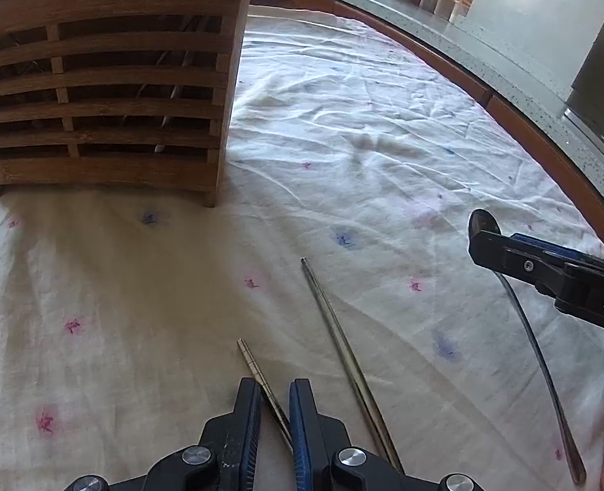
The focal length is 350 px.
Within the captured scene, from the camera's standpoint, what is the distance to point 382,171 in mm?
234

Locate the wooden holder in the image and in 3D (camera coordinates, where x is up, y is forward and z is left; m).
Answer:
[91,95], at (0.069, 0.124, 0.088)

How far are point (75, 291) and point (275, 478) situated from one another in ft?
0.36

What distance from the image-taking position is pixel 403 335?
15.3 cm

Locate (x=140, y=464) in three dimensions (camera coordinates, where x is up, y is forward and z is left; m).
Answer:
(-0.072, 0.092, 0.053)

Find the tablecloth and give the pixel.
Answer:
(112, 279)

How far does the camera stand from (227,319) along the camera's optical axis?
0.14 metres

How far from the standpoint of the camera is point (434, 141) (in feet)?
0.96

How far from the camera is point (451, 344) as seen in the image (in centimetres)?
15.7

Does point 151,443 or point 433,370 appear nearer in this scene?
point 151,443

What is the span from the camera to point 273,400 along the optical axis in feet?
0.39

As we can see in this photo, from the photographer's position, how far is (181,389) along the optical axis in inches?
4.47

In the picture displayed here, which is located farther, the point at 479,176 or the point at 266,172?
the point at 479,176

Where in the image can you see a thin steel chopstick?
(264, 389)

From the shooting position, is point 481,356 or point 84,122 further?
point 481,356

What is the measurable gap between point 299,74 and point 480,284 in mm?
248

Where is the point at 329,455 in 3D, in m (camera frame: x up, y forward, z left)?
(-0.051, 0.075, -0.008)

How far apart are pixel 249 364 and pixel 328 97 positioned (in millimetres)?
245

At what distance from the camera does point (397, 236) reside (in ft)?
0.64

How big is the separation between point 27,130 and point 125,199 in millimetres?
66
